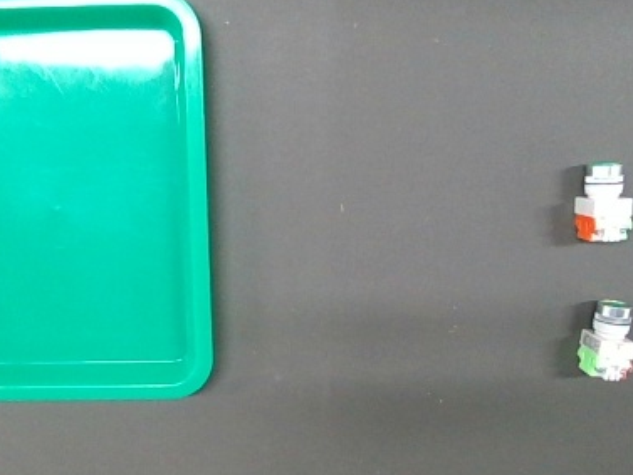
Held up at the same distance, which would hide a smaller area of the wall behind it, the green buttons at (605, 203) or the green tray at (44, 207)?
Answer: the green buttons
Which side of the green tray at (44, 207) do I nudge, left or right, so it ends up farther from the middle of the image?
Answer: right
